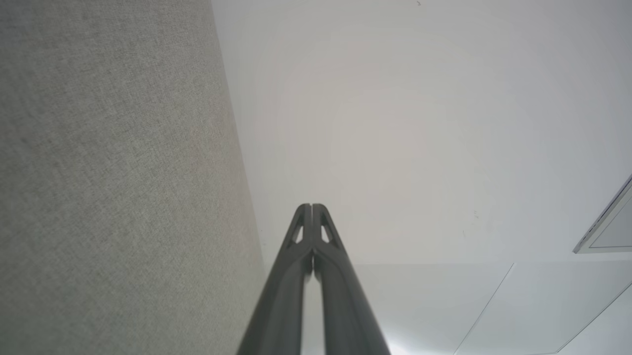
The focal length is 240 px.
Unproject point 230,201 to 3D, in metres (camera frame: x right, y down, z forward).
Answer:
(-0.127, 0.047, 0.363)

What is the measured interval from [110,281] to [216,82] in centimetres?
26.4

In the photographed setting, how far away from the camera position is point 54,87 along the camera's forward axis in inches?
4.83

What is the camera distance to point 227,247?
0.35 meters

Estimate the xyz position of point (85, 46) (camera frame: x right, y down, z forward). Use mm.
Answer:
(-139, -75, 139)

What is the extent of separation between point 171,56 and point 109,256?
0.18 m

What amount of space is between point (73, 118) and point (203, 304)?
0.769 ft

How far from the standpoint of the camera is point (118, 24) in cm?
16.4

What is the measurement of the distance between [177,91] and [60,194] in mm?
139

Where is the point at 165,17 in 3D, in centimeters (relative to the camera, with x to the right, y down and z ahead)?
(-13.8, -14.2, 21.8)

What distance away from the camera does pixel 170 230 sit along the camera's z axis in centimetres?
21.9

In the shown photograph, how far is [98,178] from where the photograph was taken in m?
0.15

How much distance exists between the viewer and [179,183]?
23.5cm

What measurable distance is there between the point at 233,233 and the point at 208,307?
0.11 metres

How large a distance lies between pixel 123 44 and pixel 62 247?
5.51 inches

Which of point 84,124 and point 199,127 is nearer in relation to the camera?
point 84,124

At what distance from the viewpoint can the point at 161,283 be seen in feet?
0.68

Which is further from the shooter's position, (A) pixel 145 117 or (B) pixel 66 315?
(A) pixel 145 117

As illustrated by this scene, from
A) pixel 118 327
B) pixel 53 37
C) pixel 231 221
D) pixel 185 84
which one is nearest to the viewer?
pixel 53 37

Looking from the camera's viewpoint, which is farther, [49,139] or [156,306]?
[156,306]

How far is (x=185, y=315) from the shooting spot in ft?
0.79

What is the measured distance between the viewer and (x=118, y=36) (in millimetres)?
163

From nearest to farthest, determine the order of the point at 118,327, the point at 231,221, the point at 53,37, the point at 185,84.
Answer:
the point at 53,37 < the point at 118,327 < the point at 185,84 < the point at 231,221
